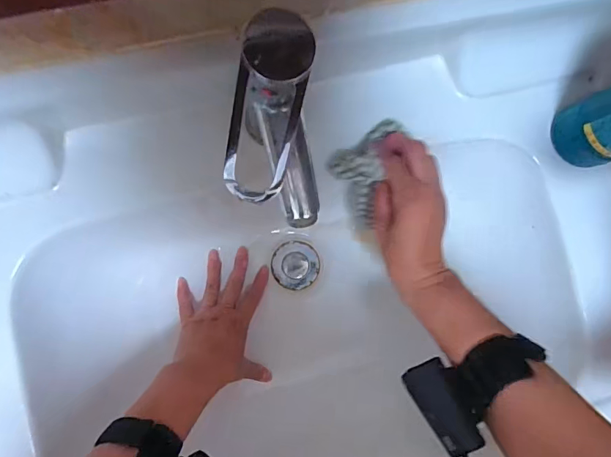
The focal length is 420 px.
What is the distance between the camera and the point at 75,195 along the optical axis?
409 millimetres

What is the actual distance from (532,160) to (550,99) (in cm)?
6.4

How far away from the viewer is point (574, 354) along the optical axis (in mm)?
437

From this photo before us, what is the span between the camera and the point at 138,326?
464 millimetres

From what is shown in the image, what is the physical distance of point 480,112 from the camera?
0.446 metres

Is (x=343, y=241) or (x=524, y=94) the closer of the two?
(x=524, y=94)

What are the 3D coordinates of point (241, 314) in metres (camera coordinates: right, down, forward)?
(-0.072, 0.098, 0.481)

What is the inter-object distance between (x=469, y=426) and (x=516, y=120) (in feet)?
1.030

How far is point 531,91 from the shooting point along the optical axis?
0.441 m

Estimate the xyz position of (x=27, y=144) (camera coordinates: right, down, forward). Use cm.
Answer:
(-23.8, -7.2, 37.2)

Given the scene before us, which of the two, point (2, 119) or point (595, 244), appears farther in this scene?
point (595, 244)

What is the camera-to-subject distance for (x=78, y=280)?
0.417 m

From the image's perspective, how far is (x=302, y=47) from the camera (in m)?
0.246

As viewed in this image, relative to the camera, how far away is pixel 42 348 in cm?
38.6

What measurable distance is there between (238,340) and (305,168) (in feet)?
0.758

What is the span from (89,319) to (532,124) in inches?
19.69

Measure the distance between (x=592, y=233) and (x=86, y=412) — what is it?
547 mm

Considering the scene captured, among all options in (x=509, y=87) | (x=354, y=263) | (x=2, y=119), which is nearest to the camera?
(x=2, y=119)

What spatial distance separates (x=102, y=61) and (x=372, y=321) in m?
0.373

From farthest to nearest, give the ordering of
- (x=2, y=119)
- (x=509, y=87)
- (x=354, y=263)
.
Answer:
1. (x=354, y=263)
2. (x=509, y=87)
3. (x=2, y=119)

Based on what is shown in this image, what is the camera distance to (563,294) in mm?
447

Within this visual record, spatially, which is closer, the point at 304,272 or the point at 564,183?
the point at 564,183

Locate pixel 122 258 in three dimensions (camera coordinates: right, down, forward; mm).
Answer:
(-194, 33, 455)
